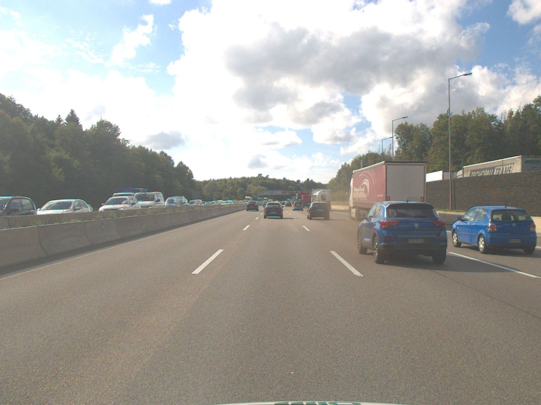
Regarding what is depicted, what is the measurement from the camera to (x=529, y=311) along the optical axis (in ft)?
25.0

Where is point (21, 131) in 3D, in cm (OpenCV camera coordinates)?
(-3471, -943, 7724)

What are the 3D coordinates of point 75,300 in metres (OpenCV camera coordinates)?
(-2.94, 1.42, 8.36)

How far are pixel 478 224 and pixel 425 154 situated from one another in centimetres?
1583

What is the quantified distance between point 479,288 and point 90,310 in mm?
6577

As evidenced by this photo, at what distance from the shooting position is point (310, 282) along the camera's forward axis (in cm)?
1036

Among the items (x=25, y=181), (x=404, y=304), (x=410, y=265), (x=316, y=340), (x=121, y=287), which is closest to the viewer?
(x=316, y=340)

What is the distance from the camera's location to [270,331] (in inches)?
256

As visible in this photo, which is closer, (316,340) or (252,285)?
(316,340)

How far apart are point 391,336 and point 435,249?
6252 mm

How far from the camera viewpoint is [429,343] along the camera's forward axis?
592 centimetres

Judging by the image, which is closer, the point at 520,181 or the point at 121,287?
the point at 121,287

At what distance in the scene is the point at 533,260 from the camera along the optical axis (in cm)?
1438

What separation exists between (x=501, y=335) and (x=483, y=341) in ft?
1.45

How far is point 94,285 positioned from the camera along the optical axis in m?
10.00

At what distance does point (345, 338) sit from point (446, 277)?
572 centimetres

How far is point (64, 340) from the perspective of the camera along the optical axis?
604 centimetres

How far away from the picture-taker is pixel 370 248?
15.0 m

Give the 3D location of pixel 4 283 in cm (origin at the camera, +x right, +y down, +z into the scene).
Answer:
(-486, 142, 1015)

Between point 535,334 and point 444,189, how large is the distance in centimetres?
5016

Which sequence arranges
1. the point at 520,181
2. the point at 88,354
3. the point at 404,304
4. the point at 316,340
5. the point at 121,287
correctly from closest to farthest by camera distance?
1. the point at 88,354
2. the point at 316,340
3. the point at 404,304
4. the point at 121,287
5. the point at 520,181

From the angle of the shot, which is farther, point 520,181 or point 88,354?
point 520,181

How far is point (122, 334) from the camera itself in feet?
20.8
